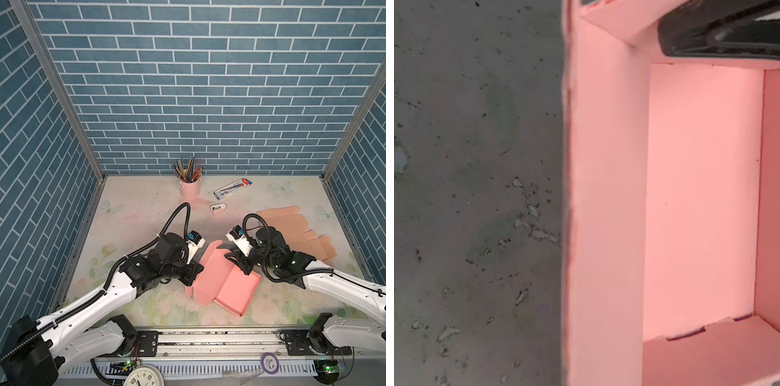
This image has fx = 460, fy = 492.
Guess how far the paper box at (702,196) is from the lens.
=> Approximately 23.1 cm.
What's the distance from my viewpoint to pixel (720,214)?
=> Roughly 23.8 cm.
Check whether the distance from the camera to pixel (459,24) exceeds 42 cm. (Y/N)
=> N
How far does pixel (485,236) lie from the point of view of this shot?
=> Around 23.7 cm.
Next, the distance between pixel (720,214) and pixel (459,24).
=> About 16.8 cm apart.
What's the depth to pixel (402,56)?
=> The camera is 23.3 cm from pixel (402,56).
i need the depth for pixel (400,330)
=> The camera is 21.5 cm from pixel (400,330).
